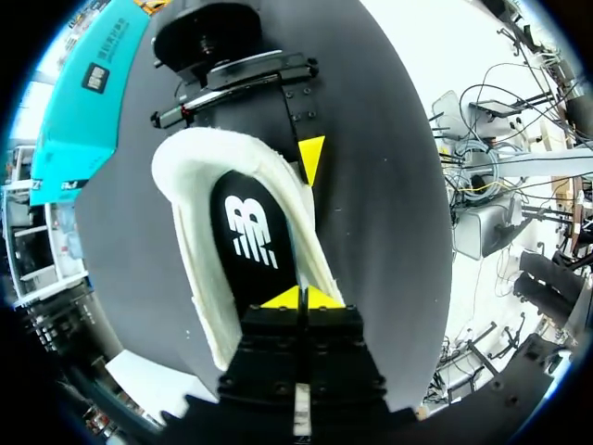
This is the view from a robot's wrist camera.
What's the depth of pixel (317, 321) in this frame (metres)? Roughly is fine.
0.08 m.
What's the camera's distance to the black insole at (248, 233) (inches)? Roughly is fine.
5 in.
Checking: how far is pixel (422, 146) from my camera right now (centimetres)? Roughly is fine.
16 cm.
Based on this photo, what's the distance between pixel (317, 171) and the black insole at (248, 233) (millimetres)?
81 mm.
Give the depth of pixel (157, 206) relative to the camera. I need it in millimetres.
190 mm.
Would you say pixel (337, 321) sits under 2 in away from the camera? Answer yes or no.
No.
